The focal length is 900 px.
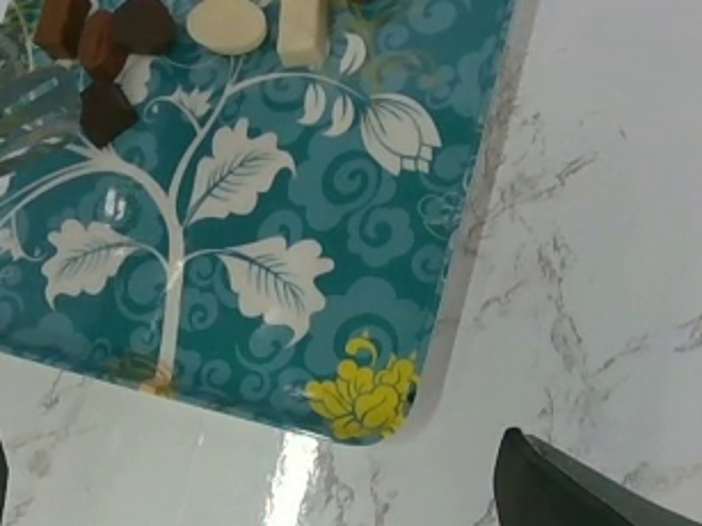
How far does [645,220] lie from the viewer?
14.67 inches

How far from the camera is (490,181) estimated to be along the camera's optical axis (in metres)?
0.394

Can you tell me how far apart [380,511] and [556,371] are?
0.300ft

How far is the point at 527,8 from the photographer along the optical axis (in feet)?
1.347

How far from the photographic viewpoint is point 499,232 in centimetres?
38.7

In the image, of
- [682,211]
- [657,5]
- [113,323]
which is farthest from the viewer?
[113,323]

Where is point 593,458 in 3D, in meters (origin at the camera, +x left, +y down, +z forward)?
(-0.094, 0.076, 0.353)

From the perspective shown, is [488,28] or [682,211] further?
[488,28]

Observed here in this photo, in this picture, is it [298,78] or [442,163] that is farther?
[298,78]

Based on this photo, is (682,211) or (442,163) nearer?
(682,211)

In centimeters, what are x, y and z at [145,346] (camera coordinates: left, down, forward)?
(9.7, 3.9, 41.3)

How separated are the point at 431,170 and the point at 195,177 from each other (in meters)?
0.113

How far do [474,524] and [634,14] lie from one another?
0.732 ft

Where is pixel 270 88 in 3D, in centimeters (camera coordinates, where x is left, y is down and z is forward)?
(3.9, -8.2, 43.0)

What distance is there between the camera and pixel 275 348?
1.297 ft

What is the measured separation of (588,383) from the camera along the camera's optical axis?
362 millimetres

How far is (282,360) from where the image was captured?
0.393 meters

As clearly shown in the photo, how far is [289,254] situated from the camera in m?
0.405

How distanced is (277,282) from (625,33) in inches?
7.13

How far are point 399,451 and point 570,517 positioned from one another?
261 millimetres

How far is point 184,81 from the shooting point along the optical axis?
44.5 cm

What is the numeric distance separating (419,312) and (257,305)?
0.074 m

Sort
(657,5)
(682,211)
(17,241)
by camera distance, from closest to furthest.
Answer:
(682,211) → (657,5) → (17,241)
